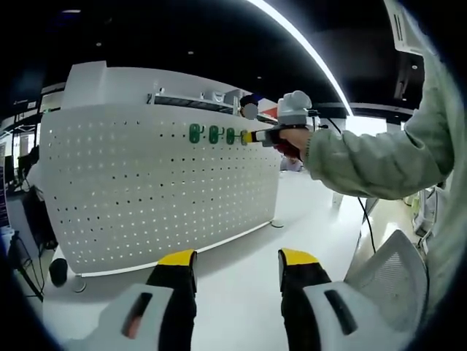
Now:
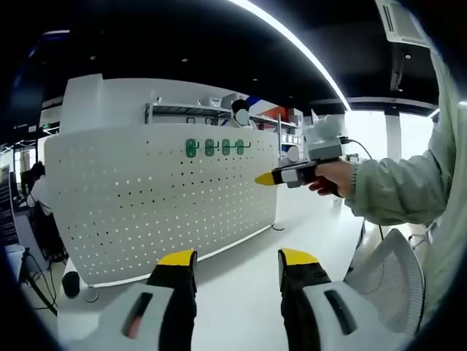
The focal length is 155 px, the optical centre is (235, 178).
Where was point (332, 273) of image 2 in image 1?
[332, 273]
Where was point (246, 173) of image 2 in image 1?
[249, 165]
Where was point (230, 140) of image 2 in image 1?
[235, 129]
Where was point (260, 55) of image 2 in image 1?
[267, 54]
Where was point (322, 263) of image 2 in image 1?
[322, 263]
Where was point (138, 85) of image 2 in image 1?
[141, 75]
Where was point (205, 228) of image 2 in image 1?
[203, 220]
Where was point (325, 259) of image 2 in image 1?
[324, 258]
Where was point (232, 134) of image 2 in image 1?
[237, 124]
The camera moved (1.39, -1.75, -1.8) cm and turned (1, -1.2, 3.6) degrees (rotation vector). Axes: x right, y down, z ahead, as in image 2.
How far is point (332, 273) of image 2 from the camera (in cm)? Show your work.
Same point in image 1: (332, 273)
Lens distortion: too large to triangulate
Depth by eye ≈ 29.1 cm
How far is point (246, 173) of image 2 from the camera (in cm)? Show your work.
Same point in image 1: (249, 165)
Lens distortion: small
With the camera's turn undone = (249, 165) rotated by (-1, 1.2, -3.6) degrees = (251, 167)
Disparity in y = 167 - 173 = -6 px, too small to triangulate
Depth by eye ≈ 47.7 cm
